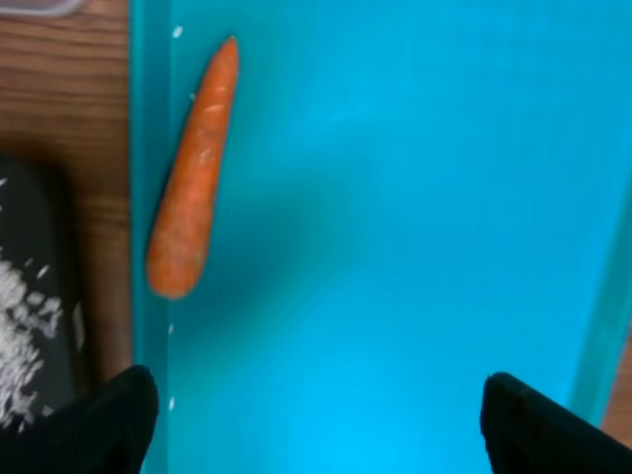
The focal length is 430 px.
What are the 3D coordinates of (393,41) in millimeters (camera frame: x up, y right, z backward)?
(102, 40, -221)

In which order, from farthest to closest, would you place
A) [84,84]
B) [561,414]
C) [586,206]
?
1. [586,206]
2. [84,84]
3. [561,414]

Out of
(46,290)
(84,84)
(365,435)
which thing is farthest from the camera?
(365,435)

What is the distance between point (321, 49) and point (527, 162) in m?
0.135

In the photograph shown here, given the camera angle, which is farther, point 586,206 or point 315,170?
point 586,206

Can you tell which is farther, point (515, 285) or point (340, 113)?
point (515, 285)

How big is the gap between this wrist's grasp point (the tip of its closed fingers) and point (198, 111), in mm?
153

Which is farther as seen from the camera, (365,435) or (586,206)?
(365,435)

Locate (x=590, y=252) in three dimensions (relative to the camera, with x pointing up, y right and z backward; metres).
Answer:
(-0.010, 0.176, -0.270)

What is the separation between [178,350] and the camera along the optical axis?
0.827 feet

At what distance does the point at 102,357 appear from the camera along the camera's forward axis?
248mm

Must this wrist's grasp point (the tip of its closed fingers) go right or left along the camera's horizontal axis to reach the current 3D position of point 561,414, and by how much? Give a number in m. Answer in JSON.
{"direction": "right", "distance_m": 0.042}

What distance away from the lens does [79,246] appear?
230mm

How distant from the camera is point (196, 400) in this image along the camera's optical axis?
0.263 meters

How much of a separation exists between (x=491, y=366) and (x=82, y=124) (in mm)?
284

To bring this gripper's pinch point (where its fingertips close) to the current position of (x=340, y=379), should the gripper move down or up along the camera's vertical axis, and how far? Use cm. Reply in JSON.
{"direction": "down", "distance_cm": 5.7}

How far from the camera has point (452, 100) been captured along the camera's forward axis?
0.233m

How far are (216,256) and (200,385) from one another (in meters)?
0.083

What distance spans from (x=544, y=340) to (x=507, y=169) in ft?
0.400

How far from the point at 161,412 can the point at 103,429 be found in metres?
0.206

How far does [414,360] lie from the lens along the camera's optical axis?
0.903ft

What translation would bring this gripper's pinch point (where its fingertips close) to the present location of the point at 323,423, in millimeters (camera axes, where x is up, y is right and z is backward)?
(-88, 4, -184)

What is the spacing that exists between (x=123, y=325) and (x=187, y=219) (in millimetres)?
86

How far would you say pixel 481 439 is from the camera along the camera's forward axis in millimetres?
299

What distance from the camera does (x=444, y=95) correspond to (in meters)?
0.232

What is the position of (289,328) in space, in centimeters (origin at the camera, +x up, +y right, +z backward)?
(-5.5, -1.6, -25.8)

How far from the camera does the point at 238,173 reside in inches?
9.01
